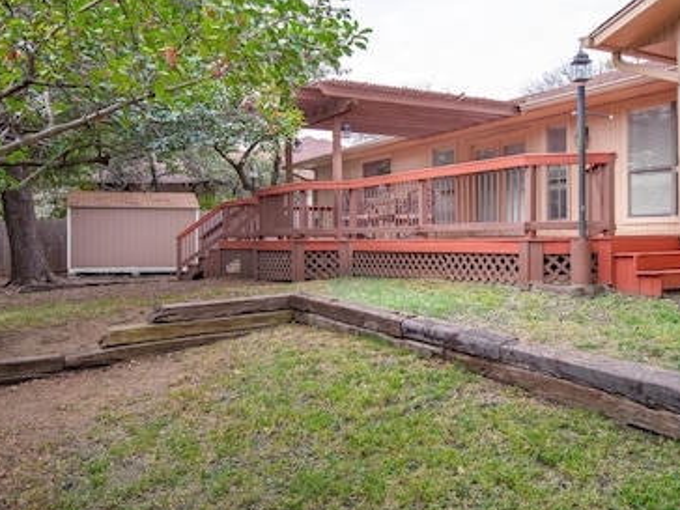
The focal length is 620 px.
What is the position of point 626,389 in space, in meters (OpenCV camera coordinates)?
(1.48, 0.69, 3.12)

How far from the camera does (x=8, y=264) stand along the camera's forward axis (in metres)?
18.3

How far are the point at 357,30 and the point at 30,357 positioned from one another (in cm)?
407

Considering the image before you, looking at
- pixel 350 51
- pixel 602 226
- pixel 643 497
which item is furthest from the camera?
pixel 602 226

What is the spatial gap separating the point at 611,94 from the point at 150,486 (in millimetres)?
8273

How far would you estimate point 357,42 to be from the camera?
13.1 feet

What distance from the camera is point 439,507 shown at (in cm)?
267

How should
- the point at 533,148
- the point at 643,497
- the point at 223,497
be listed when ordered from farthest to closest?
the point at 533,148 → the point at 223,497 → the point at 643,497

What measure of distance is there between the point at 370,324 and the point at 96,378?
2392 mm

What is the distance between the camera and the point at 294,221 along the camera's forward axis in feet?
32.9

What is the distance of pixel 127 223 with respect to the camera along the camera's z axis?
16.4 metres

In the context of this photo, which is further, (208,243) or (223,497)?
(208,243)

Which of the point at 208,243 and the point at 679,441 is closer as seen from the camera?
the point at 679,441

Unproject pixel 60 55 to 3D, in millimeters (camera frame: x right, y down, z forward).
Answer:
(-1375, -991, 3155)

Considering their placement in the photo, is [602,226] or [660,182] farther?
[660,182]

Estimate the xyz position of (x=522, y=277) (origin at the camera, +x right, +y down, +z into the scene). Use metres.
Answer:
(2.02, 0.25, 6.74)

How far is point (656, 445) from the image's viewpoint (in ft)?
9.39

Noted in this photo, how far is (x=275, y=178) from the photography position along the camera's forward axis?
58.1ft

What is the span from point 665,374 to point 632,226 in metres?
6.43

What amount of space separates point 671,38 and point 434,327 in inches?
204

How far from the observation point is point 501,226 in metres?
6.92

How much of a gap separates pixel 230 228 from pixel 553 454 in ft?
31.8

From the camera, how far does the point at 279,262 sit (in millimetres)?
10307
